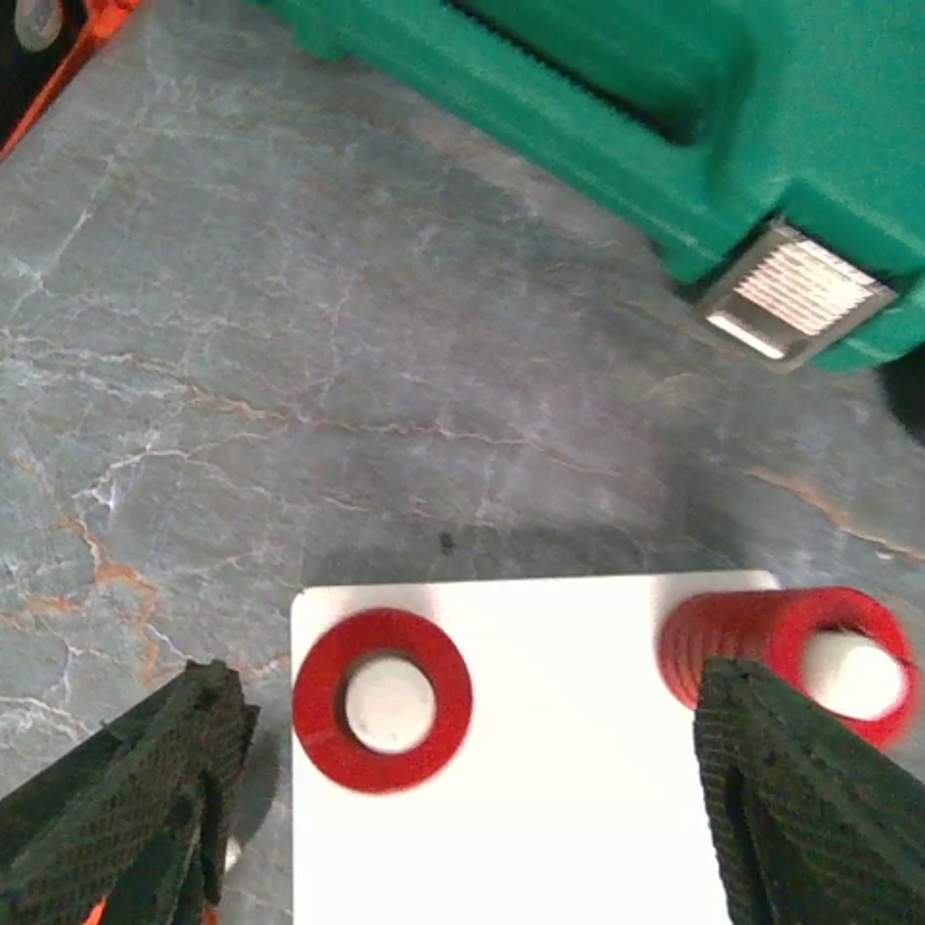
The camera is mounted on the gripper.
With 24 cm more along my pointing direction, would I still be short of the green case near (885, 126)?
No.
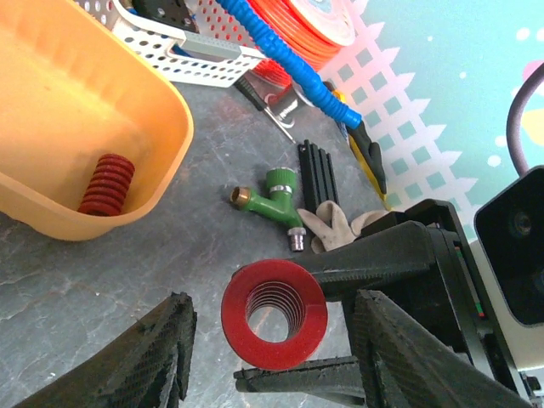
With 21 cm more along my pointing direction, would I still be short of the small red spring?
No.
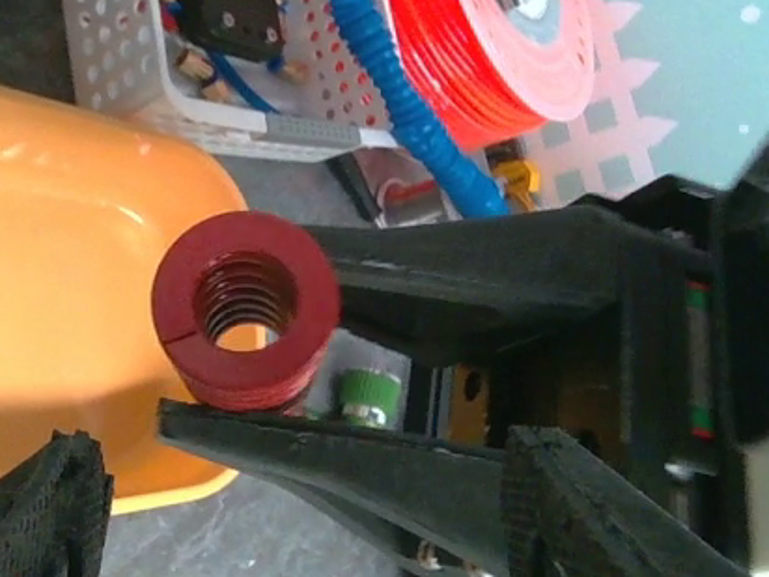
With 7 cm more along my pointing direction, would I still be short of the red coil near (243, 266)?
No.
